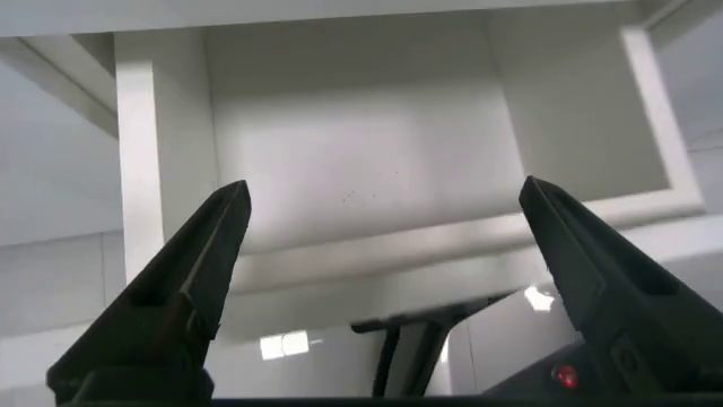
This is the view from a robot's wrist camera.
Between the spot at pixel (x=523, y=355) and the spot at pixel (x=313, y=55), the one that comes first in depth is the spot at pixel (x=313, y=55).
Between the spot at pixel (x=695, y=57) and the spot at pixel (x=523, y=355), the distance is 36.3 centimeters.
Comparing the spot at pixel (x=470, y=67) and the spot at pixel (x=123, y=97), the smaller distance from the camera belongs to the spot at pixel (x=123, y=97).
The z-distance from the camera to the spot at pixel (x=395, y=178) is 31.4 centimeters.
Comparing the spot at pixel (x=695, y=57) with the spot at pixel (x=473, y=52), the object at greater depth is the spot at pixel (x=473, y=52).
Measured in 3D, the distance from the spot at pixel (x=313, y=55) to the spot at pixel (x=395, y=178) is 13.4 centimeters.
